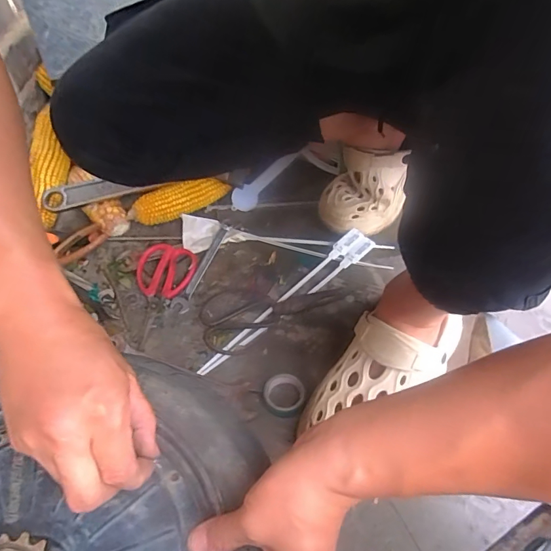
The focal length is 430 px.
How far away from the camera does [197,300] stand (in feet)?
1.939

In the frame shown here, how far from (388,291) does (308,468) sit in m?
0.250

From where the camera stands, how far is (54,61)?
579 millimetres

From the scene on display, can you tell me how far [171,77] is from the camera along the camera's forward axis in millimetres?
438

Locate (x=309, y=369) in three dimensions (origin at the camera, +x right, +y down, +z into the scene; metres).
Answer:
(0.043, 0.116, 0.527)

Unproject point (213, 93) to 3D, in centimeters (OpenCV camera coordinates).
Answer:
(-6.3, -18.6, 43.9)

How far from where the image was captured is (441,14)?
32.4 cm

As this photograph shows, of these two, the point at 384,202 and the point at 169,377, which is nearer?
the point at 169,377

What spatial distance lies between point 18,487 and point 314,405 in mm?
266

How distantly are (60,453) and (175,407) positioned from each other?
11.1 centimetres

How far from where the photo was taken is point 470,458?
21.7cm

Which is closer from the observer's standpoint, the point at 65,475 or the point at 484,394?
the point at 484,394

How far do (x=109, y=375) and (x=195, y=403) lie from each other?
4.18 inches

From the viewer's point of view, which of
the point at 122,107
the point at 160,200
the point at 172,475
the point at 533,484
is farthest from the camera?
the point at 160,200

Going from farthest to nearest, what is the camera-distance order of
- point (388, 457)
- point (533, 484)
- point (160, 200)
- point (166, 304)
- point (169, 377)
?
point (160, 200) → point (166, 304) → point (169, 377) → point (388, 457) → point (533, 484)

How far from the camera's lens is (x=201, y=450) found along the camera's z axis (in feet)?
1.109

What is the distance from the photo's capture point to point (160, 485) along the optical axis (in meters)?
0.321

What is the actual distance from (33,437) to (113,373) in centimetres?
5.5

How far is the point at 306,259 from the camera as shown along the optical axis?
0.627 metres

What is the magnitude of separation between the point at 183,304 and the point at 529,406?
45.8 cm

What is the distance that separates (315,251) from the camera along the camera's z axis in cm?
63.3

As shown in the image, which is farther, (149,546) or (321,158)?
(321,158)

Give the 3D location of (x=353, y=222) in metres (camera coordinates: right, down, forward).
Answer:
(0.117, -0.080, 0.636)
